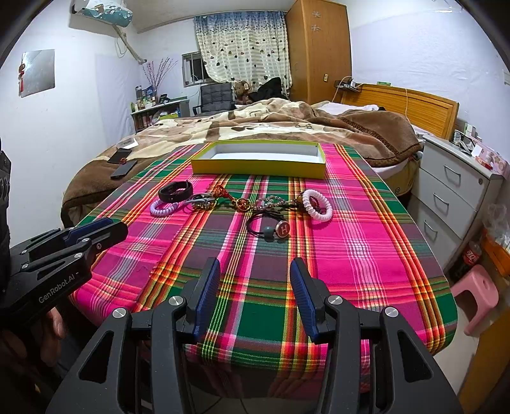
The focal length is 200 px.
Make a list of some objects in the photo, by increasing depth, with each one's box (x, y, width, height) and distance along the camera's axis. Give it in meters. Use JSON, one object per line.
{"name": "black bracelet", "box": [246, 210, 44, 31], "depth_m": 0.232}
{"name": "white coil hair tie", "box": [302, 189, 30, 33], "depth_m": 0.278}
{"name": "purple coil hair tie", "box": [150, 199, 29, 18], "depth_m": 0.289}
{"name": "black bracelet", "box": [158, 181, 35, 22], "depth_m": 0.341}
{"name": "black smartphone", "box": [110, 160, 27, 19], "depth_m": 0.659}
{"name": "brown blanket", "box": [61, 98, 358, 129], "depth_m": 0.764}
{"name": "black smartphone", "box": [107, 148, 25, 16], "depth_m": 0.783}

